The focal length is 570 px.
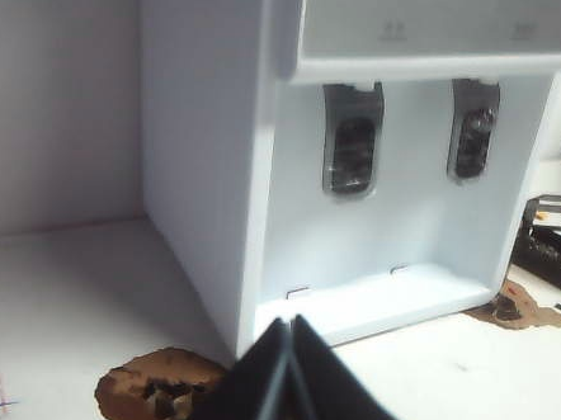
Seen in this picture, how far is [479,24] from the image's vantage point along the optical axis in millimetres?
328

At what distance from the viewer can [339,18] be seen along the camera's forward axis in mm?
292

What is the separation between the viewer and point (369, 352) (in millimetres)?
428

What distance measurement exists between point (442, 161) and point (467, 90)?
0.081 metres

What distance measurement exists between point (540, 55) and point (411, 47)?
0.332ft

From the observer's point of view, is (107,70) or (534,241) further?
(534,241)

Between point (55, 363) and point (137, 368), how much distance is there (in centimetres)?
5.7

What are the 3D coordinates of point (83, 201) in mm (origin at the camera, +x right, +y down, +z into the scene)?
(-191, -9, 560)

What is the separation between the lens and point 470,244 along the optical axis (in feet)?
1.586

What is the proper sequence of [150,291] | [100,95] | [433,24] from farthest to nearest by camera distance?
[100,95] → [150,291] → [433,24]

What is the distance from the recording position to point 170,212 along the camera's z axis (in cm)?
49.8

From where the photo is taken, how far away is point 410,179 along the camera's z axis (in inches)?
17.38

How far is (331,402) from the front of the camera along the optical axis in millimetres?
75

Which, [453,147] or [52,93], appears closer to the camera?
[453,147]

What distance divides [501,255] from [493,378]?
105 millimetres

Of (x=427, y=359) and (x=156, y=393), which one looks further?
(x=427, y=359)

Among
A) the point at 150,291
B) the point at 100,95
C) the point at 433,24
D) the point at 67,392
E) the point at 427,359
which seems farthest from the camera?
the point at 100,95

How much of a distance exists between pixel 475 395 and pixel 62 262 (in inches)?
13.84

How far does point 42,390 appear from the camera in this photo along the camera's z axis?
384 mm

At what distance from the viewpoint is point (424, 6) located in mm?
308

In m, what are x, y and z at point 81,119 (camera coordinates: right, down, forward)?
(-0.180, -0.082, 0.522)

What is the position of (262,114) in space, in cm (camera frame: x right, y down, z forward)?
(-1.0, -5.4, 32.4)

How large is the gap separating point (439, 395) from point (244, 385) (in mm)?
349
